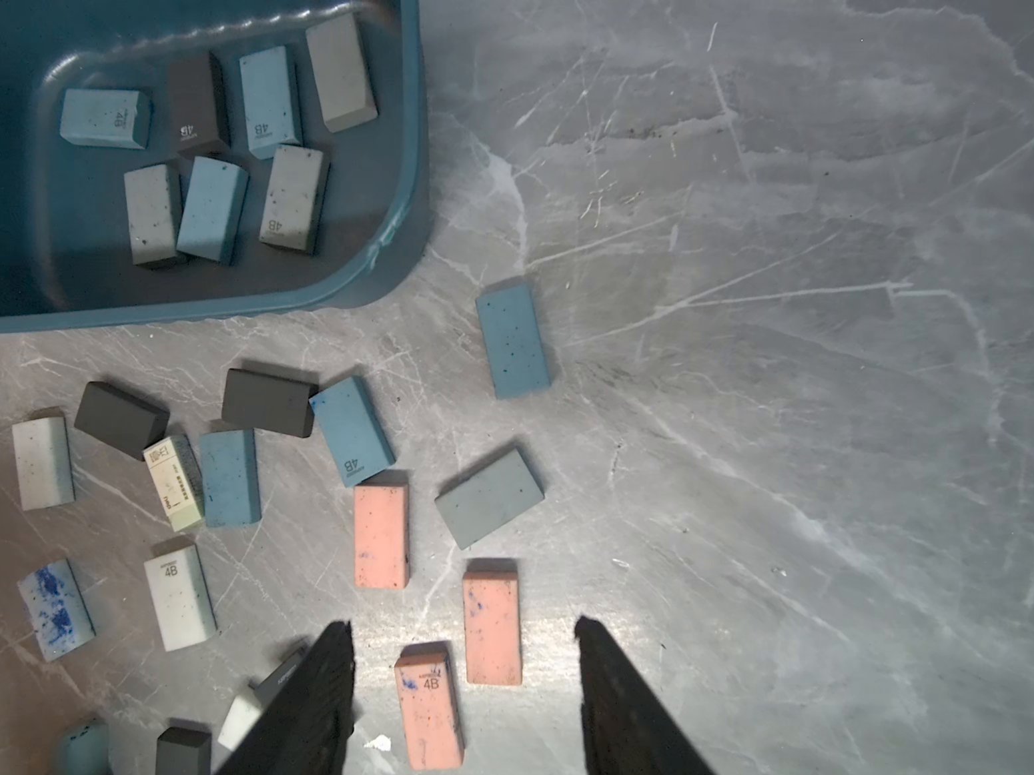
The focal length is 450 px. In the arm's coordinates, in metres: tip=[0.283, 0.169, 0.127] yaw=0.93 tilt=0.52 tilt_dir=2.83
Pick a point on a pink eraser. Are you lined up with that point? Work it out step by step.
Pink eraser: at (379, 501)
Going straight down, the gripper lands at: (510, 520)
Gap right in the image ≈ -0.061 m
Gap up in the image ≈ 0.005 m
Image right, in the arm's axes = (cos(yaw), sin(yaw)) = (cos(0.93), sin(0.93)) = (0.598, 0.802)
Image up, in the arm's axes = (-sin(yaw), cos(yaw)) = (-0.802, 0.598)
Move = gap right × image right + gap up × image up = -0.061 × (0.598, 0.802) + 0.005 × (-0.802, 0.598) = (-0.040, -0.046) m
Goal = tip + move = (0.283, 0.169) + (-0.040, -0.046) = (0.243, 0.123) m
Length of the move = √((-0.040)² + (-0.046)²) = 0.061 m
Lined up (within 0.02 m)? 0.061 ≥ 0.02, so no
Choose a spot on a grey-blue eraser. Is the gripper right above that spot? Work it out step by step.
Grey-blue eraser: at (499, 493)
Going straight down, the gripper lands at: (510, 520)
Gap right in the image ≈ -0.004 m
Gap up in the image ≈ 0.011 m
Image right, in the arm's axes = (cos(yaw), sin(yaw)) = (cos(0.93), sin(0.93)) = (0.598, 0.802)
Image up, in the arm's axes = (-sin(yaw), cos(yaw)) = (-0.802, 0.598)
Move = gap right × image right + gap up × image up = -0.004 × (0.598, 0.802) + 0.011 × (-0.802, 0.598) = (-0.011, 0.003) m
Goal = tip + move = (0.283, 0.169) + (-0.011, 0.003) = (0.272, 0.172) m
Length of the move = √((-0.011)² + 0.003²) = 0.011 m
Lined up (within 0.02 m)? 0.011 < 0.02, so yes
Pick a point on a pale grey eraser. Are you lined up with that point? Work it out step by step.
Pale grey eraser: at (295, 190)
Going straight down, the gripper lands at: (510, 520)
Gap right in the image ≈ -0.103 m
Gap up in the image ≈ 0.141 m
Image right, in the arm's axes = (cos(yaw), sin(yaw)) = (cos(0.93), sin(0.93)) = (0.598, 0.802)
Image up, in the arm's axes = (-sin(yaw), cos(yaw)) = (-0.802, 0.598)
Move = gap right × image right + gap up × image up = -0.103 × (0.598, 0.802) + 0.141 × (-0.802, 0.598) = (-0.175, 0.002) m
Goal = tip + move = (0.283, 0.169) + (-0.175, 0.002) = (0.108, 0.171) m
Length of the move = √((-0.175)² + 0.002²) = 0.175 m
Lined up (within 0.02 m)? 0.175 ≥ 0.02, so no
